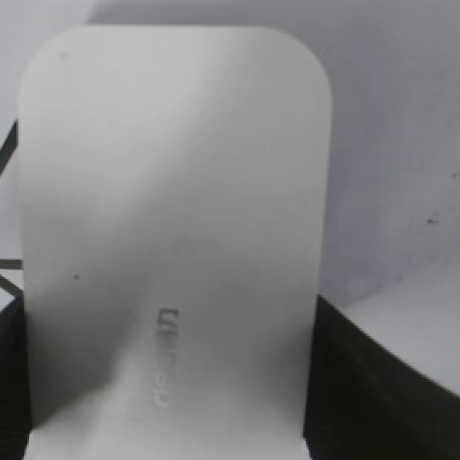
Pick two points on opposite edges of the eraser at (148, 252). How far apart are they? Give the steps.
Actual size ~ 6.0 cm
Opposite edges: (23, 252), (320, 252)
Size in pixels = 320 - 23 = 297 px
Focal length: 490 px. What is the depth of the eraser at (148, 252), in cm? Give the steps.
Depth = focal length * actual size / size in pixels = 490 * 6.0 / 297 = 9.9 cm
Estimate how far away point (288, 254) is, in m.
0.097
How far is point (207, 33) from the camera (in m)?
0.090
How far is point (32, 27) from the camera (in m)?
0.133
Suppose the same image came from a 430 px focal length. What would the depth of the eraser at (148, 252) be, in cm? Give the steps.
Depth = focal length * actual size / size in pixels = 430 * 6.0 / 297 = 8.7 cm
